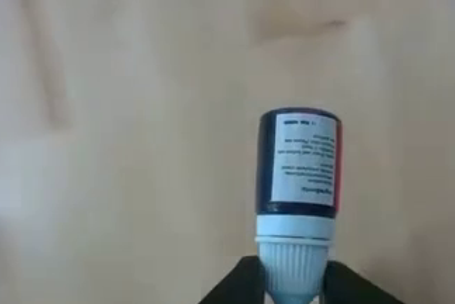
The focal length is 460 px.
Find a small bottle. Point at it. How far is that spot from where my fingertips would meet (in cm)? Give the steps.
Where the fingertips would meet: at (291, 278), depth ≈ 11.0 cm
Small bottle: at (299, 131), depth ≈ 9.7 cm
Ahead = object depth − fingertip depth = 9.7 − 11.0 = -1.3 cm
Right of the fingertips ≈ 0.1 cm
Down from the fingertips ≈ -3.3 cm
Total distance = √(ahead² + right² + down²) = √((-1.3)² + 0.1² + (-3.3)²) = 3.5 cm
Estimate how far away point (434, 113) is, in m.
0.156
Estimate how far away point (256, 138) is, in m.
0.174
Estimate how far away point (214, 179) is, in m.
0.181
